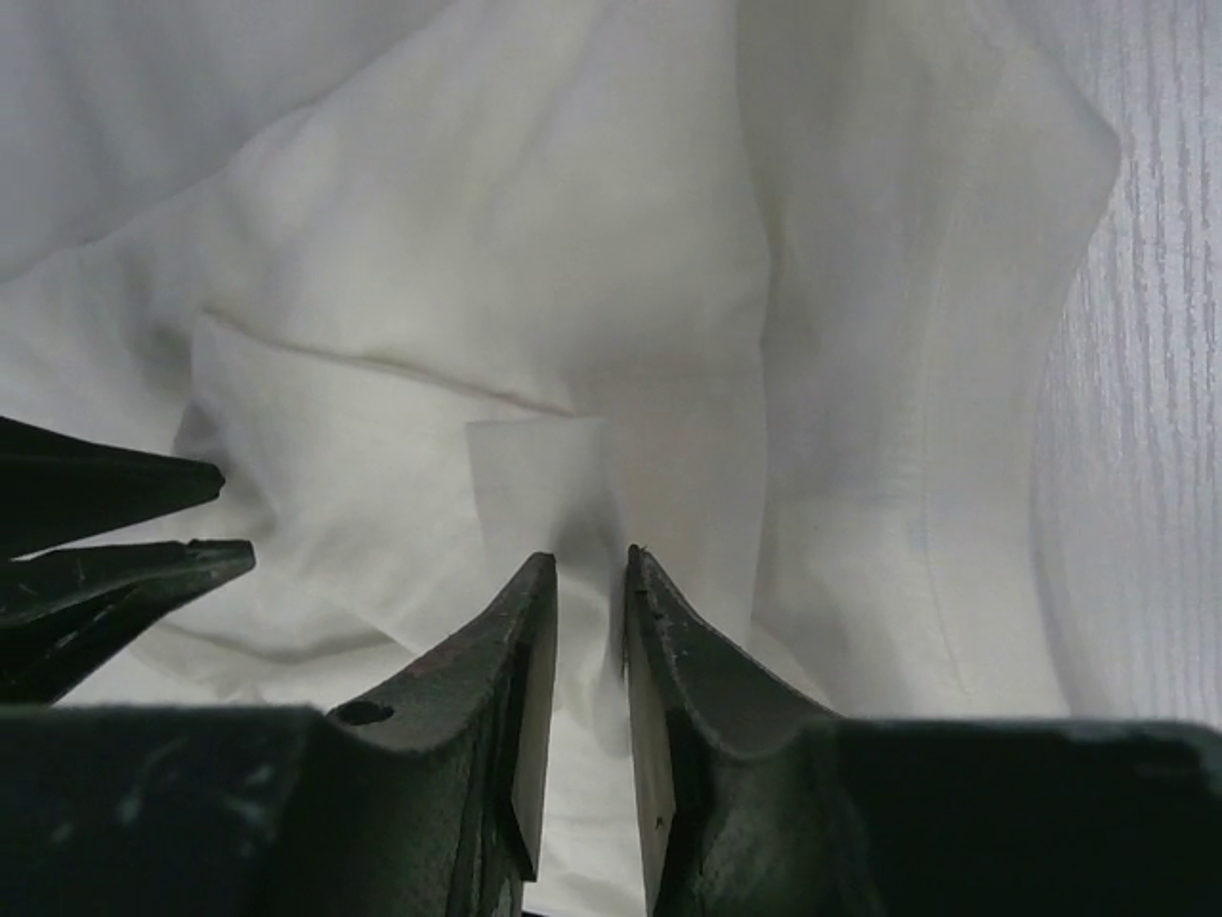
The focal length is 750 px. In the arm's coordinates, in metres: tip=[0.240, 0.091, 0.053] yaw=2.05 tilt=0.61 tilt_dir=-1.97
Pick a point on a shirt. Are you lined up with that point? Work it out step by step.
Shirt: pixel (554, 306)
Spot straight below the gripper: (660, 488)
Error right in the image ≈ -0.027 m
Error up in the image ≈ 0.042 m
Image right, in the arm's axes = (cos(yaw), sin(yaw)) = (cos(2.05), sin(2.05)) = (-0.461, 0.887)
Image up, in the arm's axes = (-sin(yaw), cos(yaw)) = (-0.887, -0.461)
Move = error right × image right + error up × image up = -0.027 × (-0.461, 0.887) + 0.042 × (-0.887, -0.461) = (-0.025, -0.043) m
New position = tip + move = (0.240, 0.091) + (-0.025, -0.043) = (0.215, 0.048) m
Length of the move = √((-0.025)² + (-0.043)²) = 0.050 m
Lined up (within 0.02 m)? 0.050 ≥ 0.02, so no
